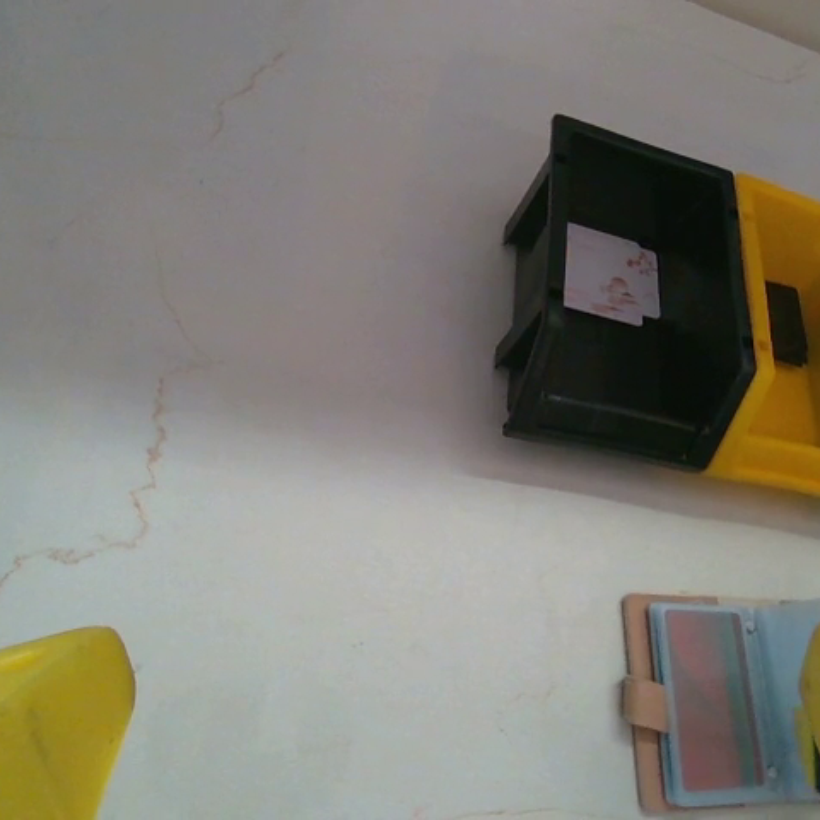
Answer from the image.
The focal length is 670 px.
**Would the black bin seen at (655, 388) sit on the left once the photo is rotated through 180 degrees?**
yes

**If one arm comes in from the left edge of the photo and another from the right, which arm is farther from the black bin seen at (655, 388), left or right?**
left

